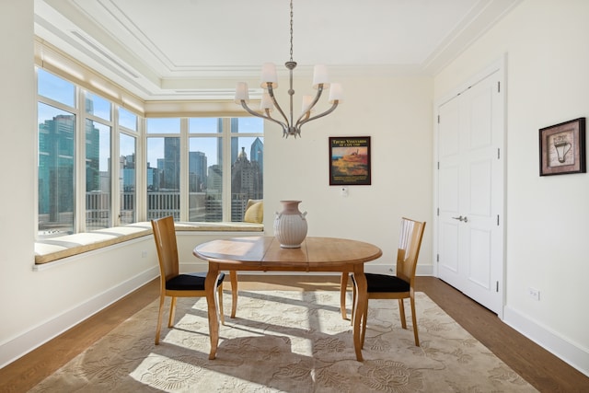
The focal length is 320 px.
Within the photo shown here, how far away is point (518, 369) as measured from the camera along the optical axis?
207 cm

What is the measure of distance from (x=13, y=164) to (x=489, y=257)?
4.04m

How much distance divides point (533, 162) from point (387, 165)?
1.99 m

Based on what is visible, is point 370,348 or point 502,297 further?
point 502,297

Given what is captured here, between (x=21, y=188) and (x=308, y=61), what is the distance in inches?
126

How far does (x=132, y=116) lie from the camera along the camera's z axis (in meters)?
4.78

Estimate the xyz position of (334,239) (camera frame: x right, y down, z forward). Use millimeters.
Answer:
(362, 391, 2912)

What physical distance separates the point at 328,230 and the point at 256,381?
2736 millimetres

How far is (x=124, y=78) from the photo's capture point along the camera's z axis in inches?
158

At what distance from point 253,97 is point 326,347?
3.64 m

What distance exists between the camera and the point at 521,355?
226cm

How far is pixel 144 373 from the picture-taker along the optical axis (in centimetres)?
202

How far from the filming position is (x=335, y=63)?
13.5 feet

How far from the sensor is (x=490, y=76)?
315cm

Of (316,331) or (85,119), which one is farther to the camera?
(85,119)

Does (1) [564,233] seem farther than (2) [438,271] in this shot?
No

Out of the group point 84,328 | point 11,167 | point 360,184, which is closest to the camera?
point 11,167

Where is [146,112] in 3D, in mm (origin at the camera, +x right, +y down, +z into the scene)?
(-2278, -1291, 4973)

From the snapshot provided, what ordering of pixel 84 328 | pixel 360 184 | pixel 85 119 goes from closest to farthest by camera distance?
pixel 84 328 < pixel 85 119 < pixel 360 184

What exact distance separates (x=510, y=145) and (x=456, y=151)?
965 mm

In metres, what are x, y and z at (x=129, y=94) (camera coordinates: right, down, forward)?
(-2.31, -1.43, 4.51)

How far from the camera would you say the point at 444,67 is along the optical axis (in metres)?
4.14

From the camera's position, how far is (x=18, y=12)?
7.30ft
